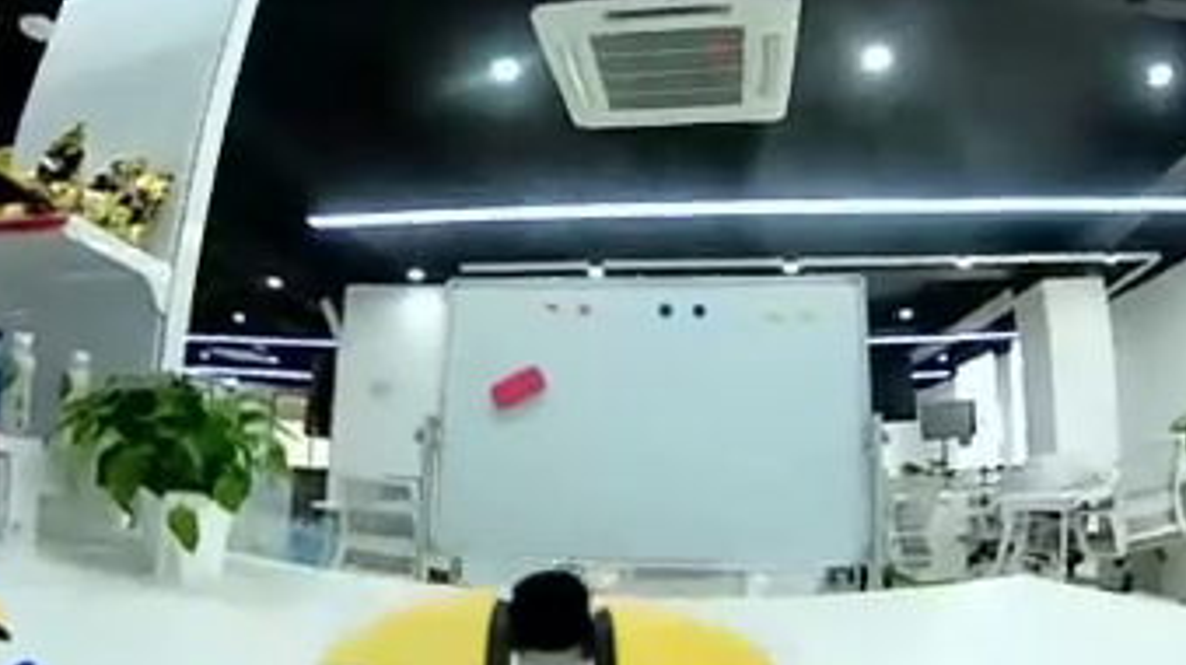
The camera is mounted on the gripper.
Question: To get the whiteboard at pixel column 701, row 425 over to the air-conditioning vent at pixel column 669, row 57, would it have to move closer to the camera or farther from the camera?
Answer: farther

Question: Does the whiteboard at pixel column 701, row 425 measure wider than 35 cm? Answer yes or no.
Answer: yes

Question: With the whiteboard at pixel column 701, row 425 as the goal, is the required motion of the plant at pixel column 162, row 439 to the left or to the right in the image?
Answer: right

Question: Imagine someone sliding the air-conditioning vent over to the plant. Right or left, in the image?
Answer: left

